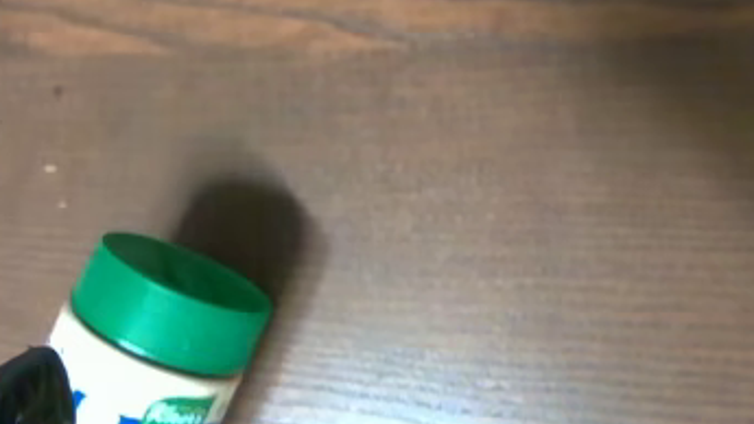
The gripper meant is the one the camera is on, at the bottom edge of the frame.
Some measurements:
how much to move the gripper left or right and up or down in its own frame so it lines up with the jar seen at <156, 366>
It's 8.3 cm to the left and 8.7 cm down in the gripper's frame.

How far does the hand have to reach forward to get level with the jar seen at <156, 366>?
The jar seen at <156, 366> is 10.4 cm ahead.

